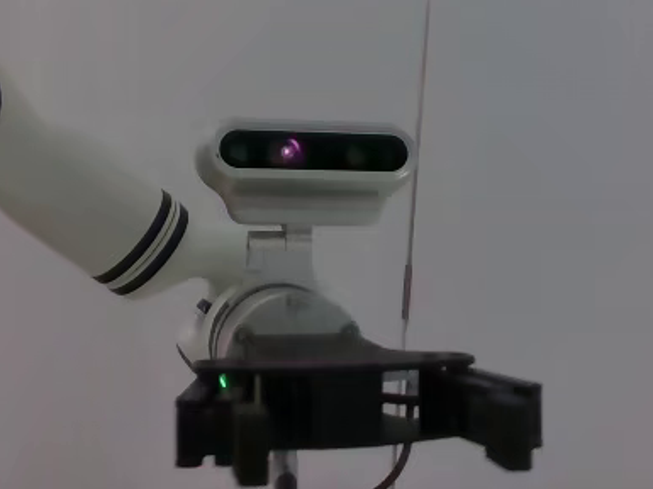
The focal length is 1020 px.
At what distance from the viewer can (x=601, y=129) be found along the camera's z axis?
786mm

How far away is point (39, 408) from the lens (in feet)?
2.581

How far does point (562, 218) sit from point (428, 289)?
0.119 m

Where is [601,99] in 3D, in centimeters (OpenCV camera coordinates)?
(21.3, -11.2, 78.3)

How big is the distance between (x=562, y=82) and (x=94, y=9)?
353 mm

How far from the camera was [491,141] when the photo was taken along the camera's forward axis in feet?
2.565

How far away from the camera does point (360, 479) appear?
81.0 cm

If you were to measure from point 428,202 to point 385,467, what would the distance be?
20.9 cm

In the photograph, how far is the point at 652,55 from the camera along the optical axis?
78.1cm

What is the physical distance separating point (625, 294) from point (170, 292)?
35.3cm

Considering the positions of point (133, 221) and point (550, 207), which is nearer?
point (133, 221)

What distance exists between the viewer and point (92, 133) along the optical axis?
30.06 inches

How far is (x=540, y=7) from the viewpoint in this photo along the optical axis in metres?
0.771

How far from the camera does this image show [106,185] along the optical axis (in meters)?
0.464

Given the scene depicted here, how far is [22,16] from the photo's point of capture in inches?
29.51

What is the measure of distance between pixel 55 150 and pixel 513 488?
20.16 inches

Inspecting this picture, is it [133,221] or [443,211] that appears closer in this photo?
[133,221]

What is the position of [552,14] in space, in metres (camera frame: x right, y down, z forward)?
(0.172, -0.176, 0.772)

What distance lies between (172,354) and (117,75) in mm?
211

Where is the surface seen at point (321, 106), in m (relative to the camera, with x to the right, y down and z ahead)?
(-0.004, -0.104, 0.770)
